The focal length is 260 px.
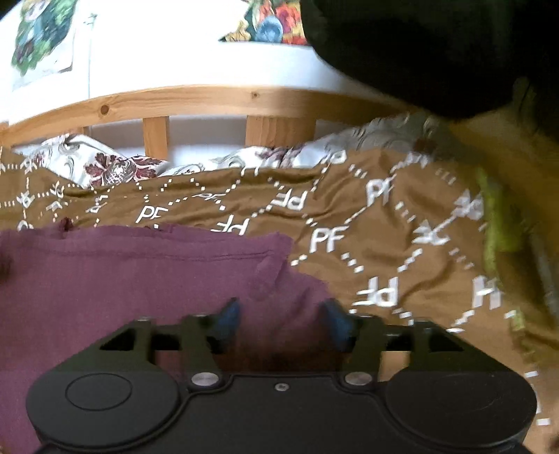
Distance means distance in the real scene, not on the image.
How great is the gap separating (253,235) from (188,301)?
0.296 ft

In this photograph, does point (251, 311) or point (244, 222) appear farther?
point (244, 222)

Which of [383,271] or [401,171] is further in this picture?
[401,171]

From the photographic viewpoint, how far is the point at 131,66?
362mm

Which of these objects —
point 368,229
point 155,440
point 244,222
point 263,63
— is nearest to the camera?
point 155,440

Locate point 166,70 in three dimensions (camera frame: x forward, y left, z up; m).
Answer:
(0.380, 0.220, 0.322)

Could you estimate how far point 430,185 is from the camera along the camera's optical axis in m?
0.219

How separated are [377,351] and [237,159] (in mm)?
366

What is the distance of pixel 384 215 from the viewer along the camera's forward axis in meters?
0.227

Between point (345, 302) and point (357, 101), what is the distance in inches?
13.89

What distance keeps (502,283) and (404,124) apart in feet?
0.781

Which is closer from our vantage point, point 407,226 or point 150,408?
point 150,408

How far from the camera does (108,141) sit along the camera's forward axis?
40.0 centimetres

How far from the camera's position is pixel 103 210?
262mm

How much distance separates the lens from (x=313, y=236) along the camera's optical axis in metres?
0.244

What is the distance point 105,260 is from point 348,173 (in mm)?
262

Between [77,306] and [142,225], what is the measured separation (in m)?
0.109

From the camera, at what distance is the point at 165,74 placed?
0.385 meters

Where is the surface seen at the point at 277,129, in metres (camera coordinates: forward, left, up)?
(0.409, 0.009, 0.186)

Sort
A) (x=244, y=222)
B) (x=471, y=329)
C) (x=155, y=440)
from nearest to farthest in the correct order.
1. (x=155, y=440)
2. (x=471, y=329)
3. (x=244, y=222)

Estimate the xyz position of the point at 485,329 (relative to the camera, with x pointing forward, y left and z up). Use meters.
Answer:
(0.139, -0.146, -0.064)

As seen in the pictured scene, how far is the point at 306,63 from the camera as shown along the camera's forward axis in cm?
40.0

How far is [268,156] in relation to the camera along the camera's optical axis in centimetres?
38.4
